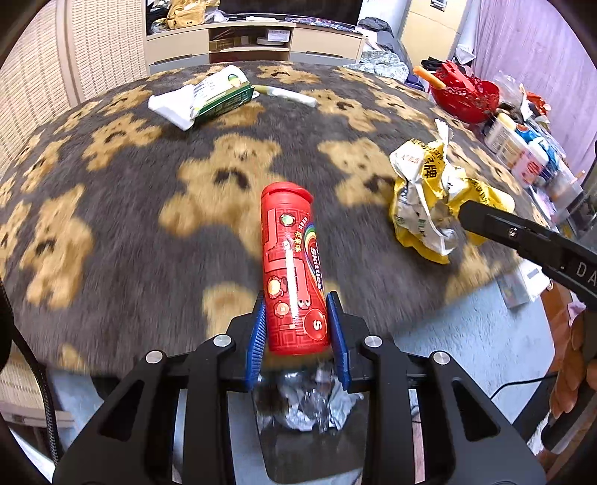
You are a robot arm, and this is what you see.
### Point column 470, row 346 — depth?
[a] 12.1 centimeters
[b] 6.8 centimeters
a

### Camera distance of point column 137, row 336?
[a] 7.1 centimeters
[b] 9.9 centimeters
b

### Q: distance between point column 137, row 336 and point column 270, row 250?
[a] 2.5 centimeters
[b] 3.9 centimeters
[c] 6.1 centimeters
[d] 9.4 centimeters
d

### In terms of depth, which comes first from the camera: point column 350, row 164 or point column 362, row 365?
[a] point column 362, row 365
[b] point column 350, row 164
a

